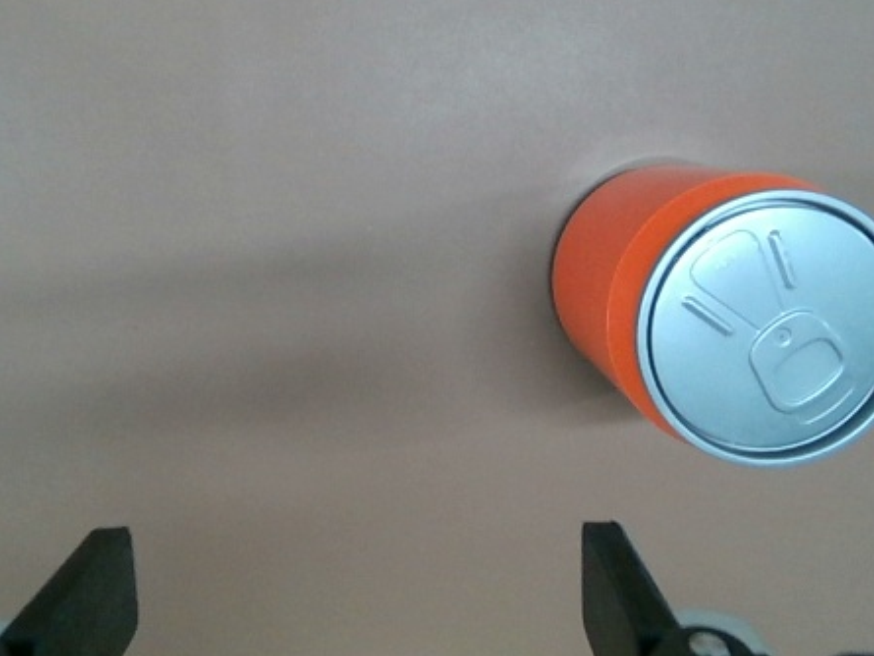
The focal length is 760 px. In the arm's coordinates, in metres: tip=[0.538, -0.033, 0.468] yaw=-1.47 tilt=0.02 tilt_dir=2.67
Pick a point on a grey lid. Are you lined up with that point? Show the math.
Grey lid: at (778, 323)
Going straight down, the gripper lands at: (398, 253)
Gap right in the picture: about 0.221 m
Gap up in the picture: about -0.017 m
Picture right, in the arm's axes = (cos(yaw), sin(yaw)) = (cos(-1.47), sin(-1.47)) = (0.101, -0.995)
Picture up, in the arm's axes = (-sin(yaw), cos(yaw)) = (0.995, 0.101)
Move = gap right * picture right + gap up * picture up = 0.221 * (0.101, -0.995) + (-0.017) * (0.995, 0.101) = (0.005, -0.222) m
Goal = tip + move = (0.538, -0.033) + (0.005, -0.222) = (0.543, -0.255) m
Distance to move = sqrt(0.005^2 + (-0.222)^2) = 0.222 m
Lined up (within 0.02 m)? 0.222 >= 0.02, so no
